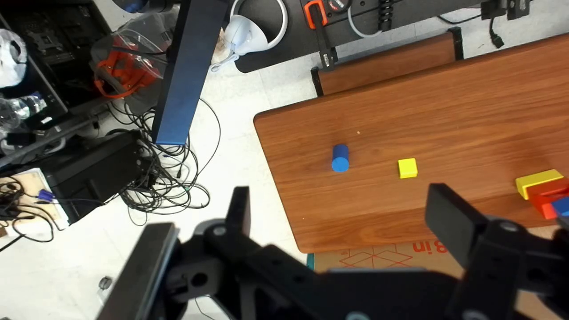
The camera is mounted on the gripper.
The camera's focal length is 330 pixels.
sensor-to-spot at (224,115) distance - 1.567m
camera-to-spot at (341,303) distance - 0.073m
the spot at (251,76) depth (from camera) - 1.450m
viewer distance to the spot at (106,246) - 2.185m
